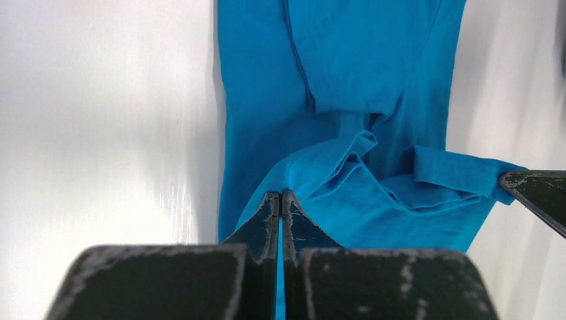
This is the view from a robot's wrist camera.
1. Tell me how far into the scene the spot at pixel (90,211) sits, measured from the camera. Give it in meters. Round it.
0.17 m
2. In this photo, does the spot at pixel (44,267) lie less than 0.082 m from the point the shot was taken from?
nope
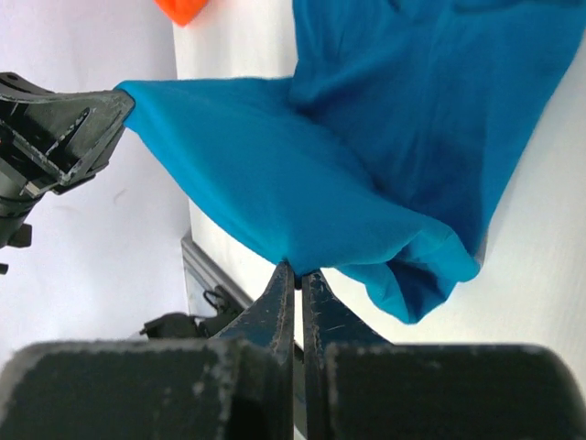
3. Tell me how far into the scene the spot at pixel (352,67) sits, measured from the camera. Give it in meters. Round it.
0.31 m
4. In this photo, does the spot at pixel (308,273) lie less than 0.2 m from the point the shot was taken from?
yep
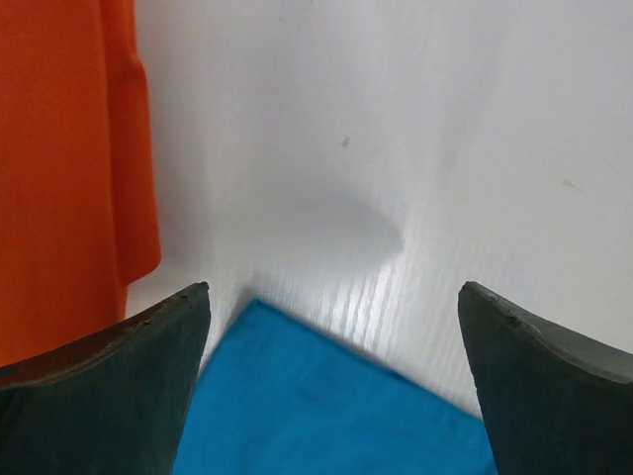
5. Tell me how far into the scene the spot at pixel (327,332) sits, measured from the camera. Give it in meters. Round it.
0.18 m
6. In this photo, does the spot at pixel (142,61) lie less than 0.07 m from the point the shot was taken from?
nope
